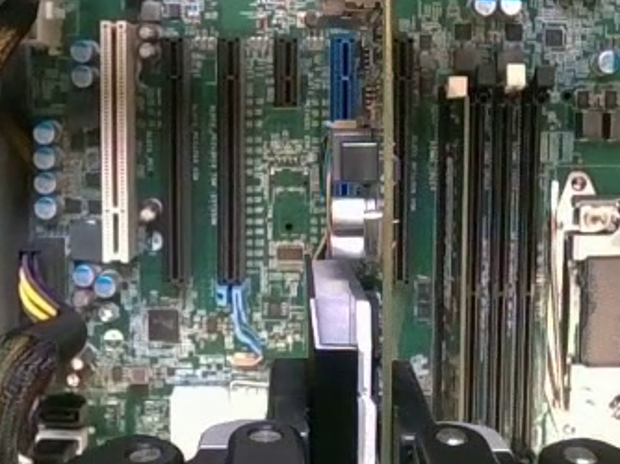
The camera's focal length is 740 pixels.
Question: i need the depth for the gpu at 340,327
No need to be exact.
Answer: 0.15 m.

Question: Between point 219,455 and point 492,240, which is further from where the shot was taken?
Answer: Point 492,240.

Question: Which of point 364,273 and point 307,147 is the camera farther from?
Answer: Point 307,147.

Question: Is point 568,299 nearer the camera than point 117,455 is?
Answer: No.

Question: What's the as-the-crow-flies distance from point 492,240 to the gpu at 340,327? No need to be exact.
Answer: 0.14 m.

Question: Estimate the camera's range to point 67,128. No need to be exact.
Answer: 0.26 m.

